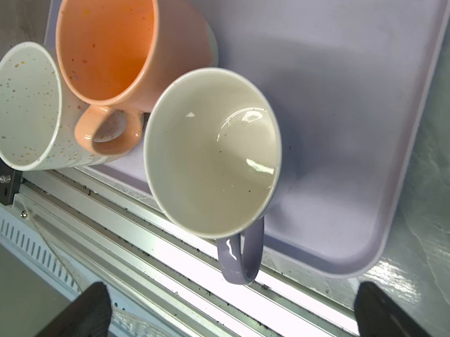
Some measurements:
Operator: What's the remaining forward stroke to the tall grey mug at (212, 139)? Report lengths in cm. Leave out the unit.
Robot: 13.9
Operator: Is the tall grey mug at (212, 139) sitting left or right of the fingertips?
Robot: left
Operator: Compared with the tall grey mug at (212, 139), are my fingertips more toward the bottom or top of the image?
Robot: bottom
